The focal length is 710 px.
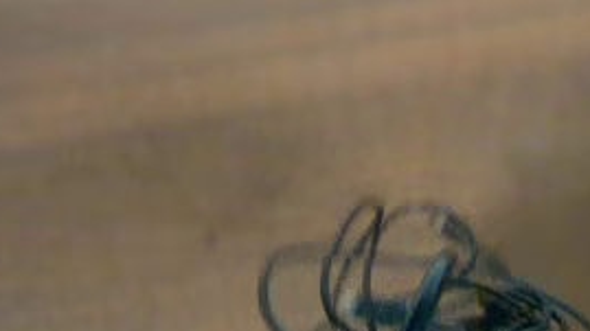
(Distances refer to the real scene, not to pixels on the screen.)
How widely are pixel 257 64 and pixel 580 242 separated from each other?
0.814ft

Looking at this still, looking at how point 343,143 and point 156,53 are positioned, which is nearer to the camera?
point 343,143

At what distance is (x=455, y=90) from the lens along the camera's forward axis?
0.478 meters

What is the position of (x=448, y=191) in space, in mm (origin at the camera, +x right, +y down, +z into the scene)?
(102, 17, 462)

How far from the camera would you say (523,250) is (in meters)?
0.445

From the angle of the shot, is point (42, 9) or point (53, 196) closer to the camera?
point (53, 196)

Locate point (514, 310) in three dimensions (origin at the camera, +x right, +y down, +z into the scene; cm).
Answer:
(13.9, 9.2, 43.6)

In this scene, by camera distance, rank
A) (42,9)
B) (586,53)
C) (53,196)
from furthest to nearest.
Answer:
(42,9) → (53,196) → (586,53)

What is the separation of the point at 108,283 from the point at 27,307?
53 millimetres

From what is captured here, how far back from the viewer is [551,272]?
0.438 metres

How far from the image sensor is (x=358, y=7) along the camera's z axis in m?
0.503

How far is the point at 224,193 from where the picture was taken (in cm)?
48.4

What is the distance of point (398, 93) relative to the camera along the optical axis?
0.483 m

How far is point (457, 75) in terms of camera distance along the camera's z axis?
48.0 centimetres

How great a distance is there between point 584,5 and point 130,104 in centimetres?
32.2

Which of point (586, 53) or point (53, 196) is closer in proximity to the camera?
point (586, 53)

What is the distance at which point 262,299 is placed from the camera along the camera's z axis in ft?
1.521

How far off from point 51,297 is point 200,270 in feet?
0.318

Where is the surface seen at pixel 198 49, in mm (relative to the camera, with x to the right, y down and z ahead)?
(-64, -80, 512)

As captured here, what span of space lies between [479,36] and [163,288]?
27.0 centimetres

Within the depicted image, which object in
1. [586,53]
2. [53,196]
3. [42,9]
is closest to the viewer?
[586,53]

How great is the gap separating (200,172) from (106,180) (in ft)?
0.207

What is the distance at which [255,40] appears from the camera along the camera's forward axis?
50.8cm
